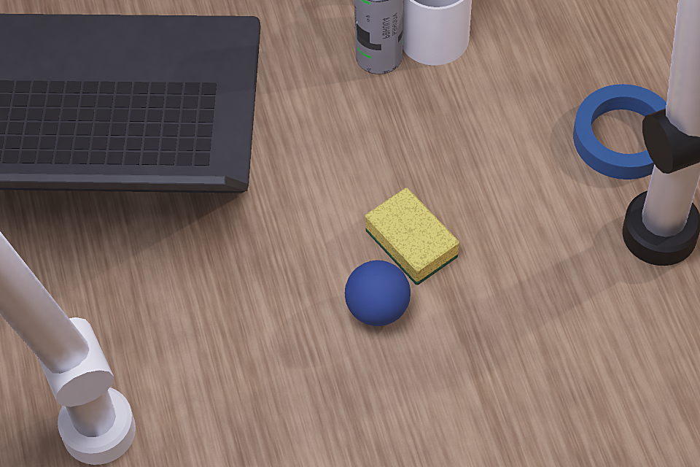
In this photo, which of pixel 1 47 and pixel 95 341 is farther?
pixel 1 47

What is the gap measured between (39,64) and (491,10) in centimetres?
52.1

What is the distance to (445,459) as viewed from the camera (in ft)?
5.044

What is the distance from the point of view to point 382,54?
1749mm

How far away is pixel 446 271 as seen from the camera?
1648 millimetres

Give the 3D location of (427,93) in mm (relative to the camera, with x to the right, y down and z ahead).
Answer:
(87, -156, 1769)

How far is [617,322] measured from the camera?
1612 mm

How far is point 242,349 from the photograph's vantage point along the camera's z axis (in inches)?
63.18

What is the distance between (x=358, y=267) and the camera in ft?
5.221

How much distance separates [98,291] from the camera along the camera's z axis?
5.395 feet

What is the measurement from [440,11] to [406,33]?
2.78 inches

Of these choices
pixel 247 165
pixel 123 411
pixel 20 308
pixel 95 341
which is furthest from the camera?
pixel 247 165

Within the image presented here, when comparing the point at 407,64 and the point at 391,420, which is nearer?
the point at 391,420

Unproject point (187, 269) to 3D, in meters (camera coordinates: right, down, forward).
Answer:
(-0.170, 0.038, 1.656)

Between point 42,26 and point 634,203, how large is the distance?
0.701 meters

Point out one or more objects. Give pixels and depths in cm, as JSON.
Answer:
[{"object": "laptop", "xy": [127, 102], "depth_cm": 175.5}, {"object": "sponge", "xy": [411, 236], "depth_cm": 163.4}]

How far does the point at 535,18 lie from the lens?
5.977 ft

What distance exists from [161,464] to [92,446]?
7.1 cm
